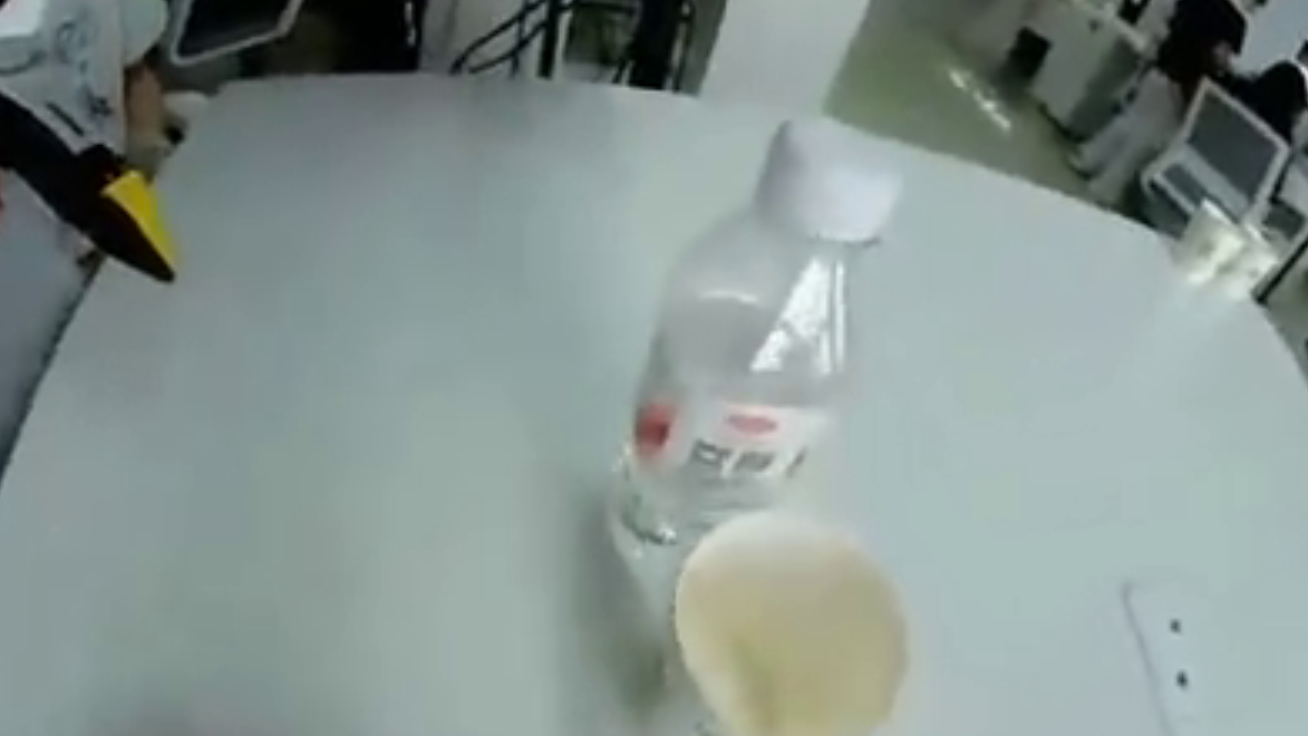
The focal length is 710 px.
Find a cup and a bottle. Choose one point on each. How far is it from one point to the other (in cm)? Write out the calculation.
Cup: at (787, 617), depth ≈ 18.9 cm
Bottle: at (747, 356), depth ≈ 17.7 cm
Gap in the image plane ≈ 7.0 cm
Depth gap = 18.9 - 17.7 = 1.2 cm
Straight-line distance = √(gap in the image plane² + depth gap²) = √(7.0² + 1.2²) = 7.1 cm
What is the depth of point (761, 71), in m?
1.782
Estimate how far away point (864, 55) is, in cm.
308.1
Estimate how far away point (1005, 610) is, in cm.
30.3
